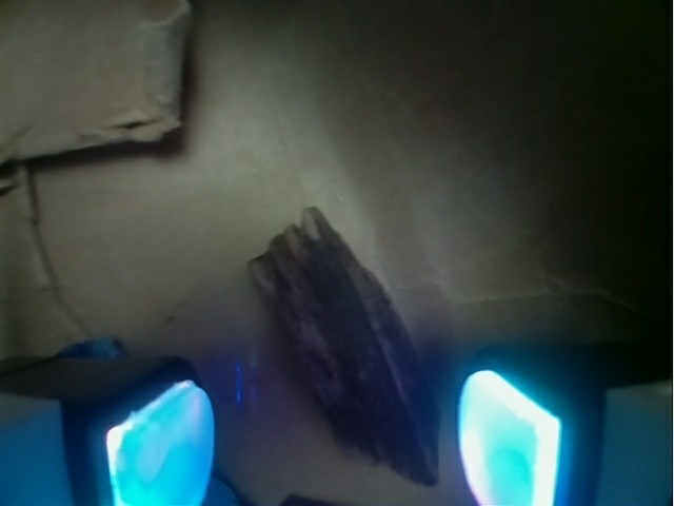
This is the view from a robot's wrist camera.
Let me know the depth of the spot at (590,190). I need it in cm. 8.3 cm, roughly.
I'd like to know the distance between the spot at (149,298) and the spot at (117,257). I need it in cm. I'd say 1.2 cm.
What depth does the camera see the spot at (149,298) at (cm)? 7.8 cm, roughly.
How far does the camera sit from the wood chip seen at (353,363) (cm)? I'd estimate 8.0 cm.
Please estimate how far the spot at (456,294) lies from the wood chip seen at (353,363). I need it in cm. approx 3.1 cm
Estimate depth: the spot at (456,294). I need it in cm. It's about 8.6 cm away.
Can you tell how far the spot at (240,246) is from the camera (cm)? Approximately 8.1 cm.
